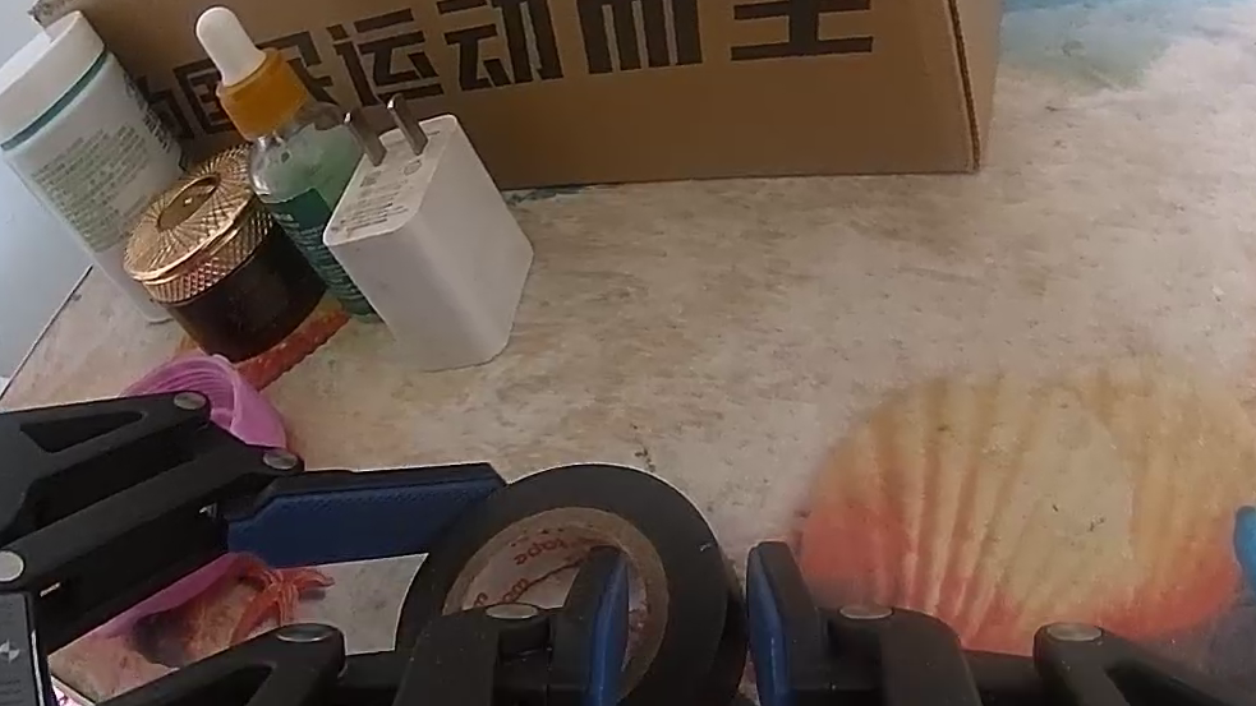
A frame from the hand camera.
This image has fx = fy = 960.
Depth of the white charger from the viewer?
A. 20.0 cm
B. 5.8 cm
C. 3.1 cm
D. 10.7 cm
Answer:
A. 20.0 cm
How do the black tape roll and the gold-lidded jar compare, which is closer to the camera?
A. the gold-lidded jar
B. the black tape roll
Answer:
B. the black tape roll
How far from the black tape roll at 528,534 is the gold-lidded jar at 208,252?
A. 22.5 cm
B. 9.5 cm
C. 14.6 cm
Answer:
C. 14.6 cm
